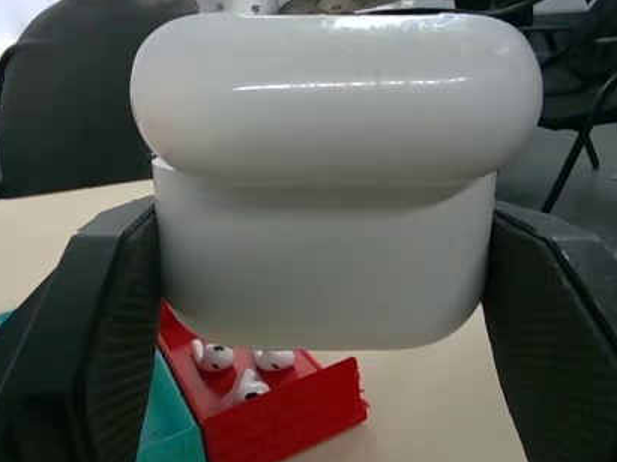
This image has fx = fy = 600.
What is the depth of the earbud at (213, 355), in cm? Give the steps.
Actual size ≈ 2.4 cm
Edges: (192, 355), (233, 355)
Size in pixels = 233 - 192 = 41 px
Depth = focal length × actual size / size in pixels = 600 × 2.4 / 41 = 35.1 cm
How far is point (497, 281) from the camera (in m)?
0.089
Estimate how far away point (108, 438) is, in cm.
6.8
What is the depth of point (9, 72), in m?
0.926
